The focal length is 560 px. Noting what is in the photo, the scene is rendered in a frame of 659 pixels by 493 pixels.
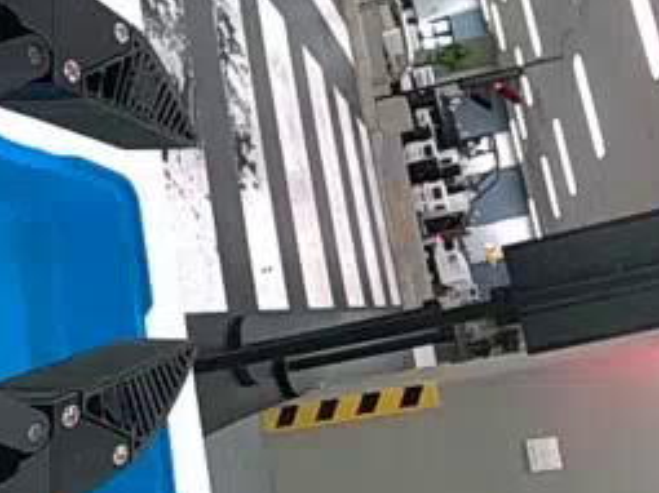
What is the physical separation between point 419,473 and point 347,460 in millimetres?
314

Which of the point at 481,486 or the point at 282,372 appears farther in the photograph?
the point at 282,372

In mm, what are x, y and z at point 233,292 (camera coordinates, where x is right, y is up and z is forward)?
(-423, -209, 2587)

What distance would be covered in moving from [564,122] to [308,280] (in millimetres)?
4793

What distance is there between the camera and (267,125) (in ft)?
11.43

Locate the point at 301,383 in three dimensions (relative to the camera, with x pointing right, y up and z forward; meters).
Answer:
(-0.144, -0.738, 3.061)

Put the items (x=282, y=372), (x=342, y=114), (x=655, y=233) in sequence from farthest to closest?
(x=342, y=114), (x=282, y=372), (x=655, y=233)

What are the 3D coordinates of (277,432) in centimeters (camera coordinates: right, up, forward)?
(-22.1, -82.3, 252.1)

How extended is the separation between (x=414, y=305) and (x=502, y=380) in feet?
16.85

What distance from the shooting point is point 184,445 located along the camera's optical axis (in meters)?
0.64

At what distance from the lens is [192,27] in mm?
2736

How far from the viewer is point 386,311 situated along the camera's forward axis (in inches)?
230.91

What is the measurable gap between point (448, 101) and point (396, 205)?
5.422ft

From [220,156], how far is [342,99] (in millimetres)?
3414

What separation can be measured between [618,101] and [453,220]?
3.07 m

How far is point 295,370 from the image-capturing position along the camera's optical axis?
2.95 m

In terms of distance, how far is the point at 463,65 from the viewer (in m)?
7.61

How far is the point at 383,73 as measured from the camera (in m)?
7.53

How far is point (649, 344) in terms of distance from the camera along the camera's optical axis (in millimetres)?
2148

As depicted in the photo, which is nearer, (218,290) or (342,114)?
(218,290)

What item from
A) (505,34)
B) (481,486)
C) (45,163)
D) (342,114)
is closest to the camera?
(45,163)

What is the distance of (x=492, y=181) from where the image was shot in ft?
25.89

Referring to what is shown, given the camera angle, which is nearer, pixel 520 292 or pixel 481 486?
pixel 520 292
